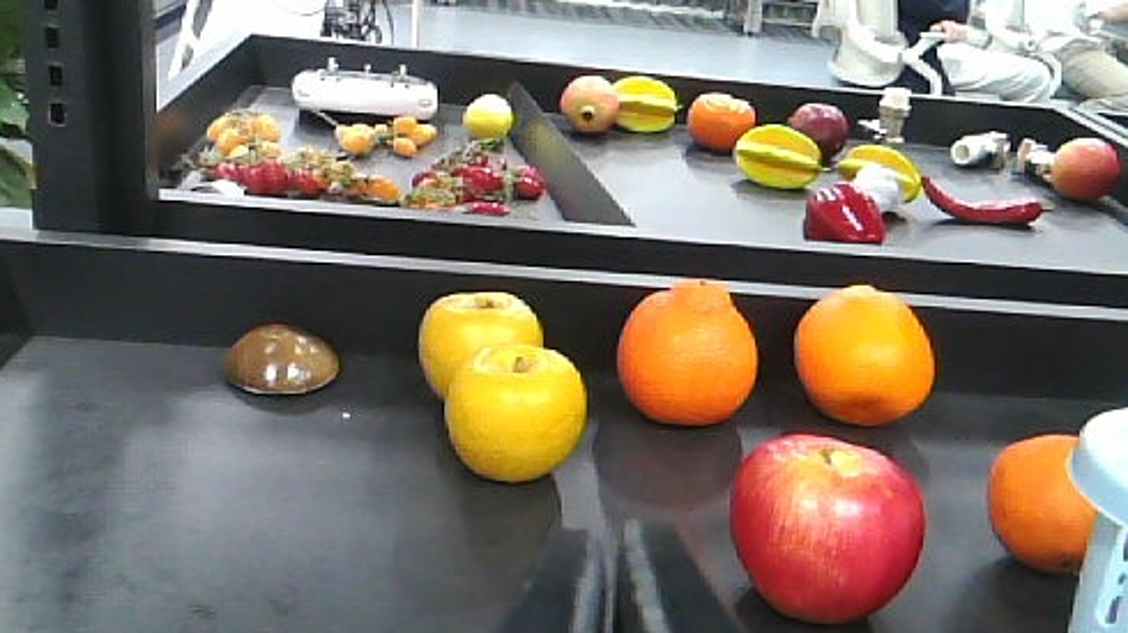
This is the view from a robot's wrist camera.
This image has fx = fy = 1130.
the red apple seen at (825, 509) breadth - 0.095 m
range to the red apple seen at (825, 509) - 0.551 m
